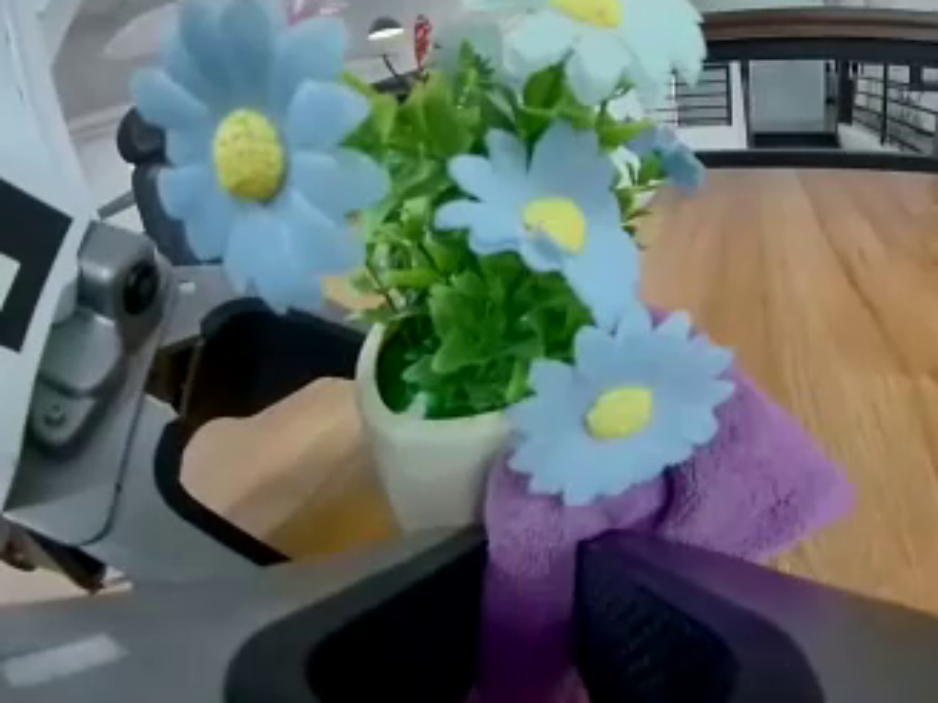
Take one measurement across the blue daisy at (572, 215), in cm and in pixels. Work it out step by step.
True size ≈ 4.2 cm
Edge pixels: (467, 154), (635, 252)
Size in pixels = √((635 - 467)² + (252 - 154)²) = 194 px
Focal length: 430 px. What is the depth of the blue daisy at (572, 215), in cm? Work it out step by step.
Distance = focal length · true size / size in pixels = 430 · 4.2 / 194 = 9.3 cm
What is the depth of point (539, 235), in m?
0.088
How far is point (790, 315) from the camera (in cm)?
25.4
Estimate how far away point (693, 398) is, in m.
0.095
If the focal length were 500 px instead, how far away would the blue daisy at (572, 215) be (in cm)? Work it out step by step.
Distance = focal length · true size / size in pixels = 500 · 4.2 / 194 = 10.8 cm
